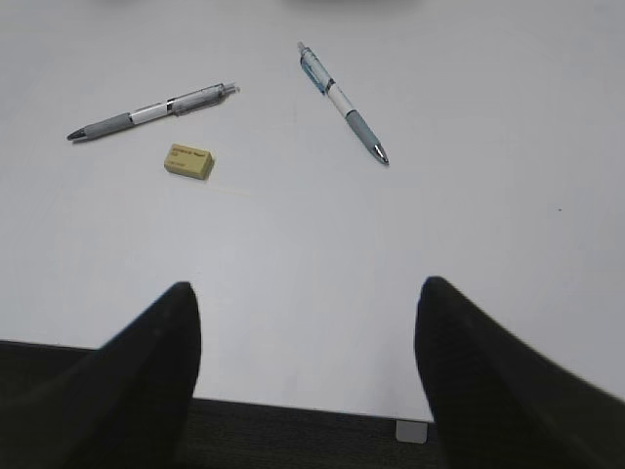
What's the distance to the blue-tipped pen seen at column 342, row 101 from the camera position in cm? A rough figure will do.
Answer: 41 centimetres
Could you estimate how far the point at column 396, row 449 is from the camera in cm? A rough figure will do.
Answer: 101 centimetres
How much distance separates the camera from the point at column 440, row 163 in cm? A rough figure will do.
Answer: 39 centimetres
What's the depth to the grey pen seen at column 151, row 109 in cm? A rough figure will do.
Answer: 41 centimetres
Is the point at column 229, row 62 less than 88 centimetres out from the lens? Answer yes or no.
Answer: yes
